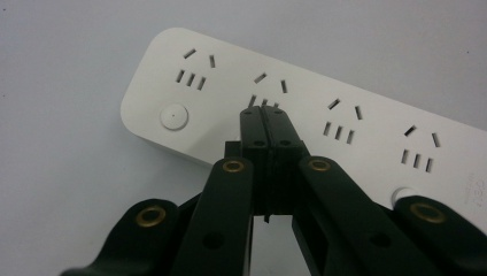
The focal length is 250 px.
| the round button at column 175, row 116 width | 1.4cm |
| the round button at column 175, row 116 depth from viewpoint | 13.2cm |
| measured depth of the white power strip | 13.0cm |
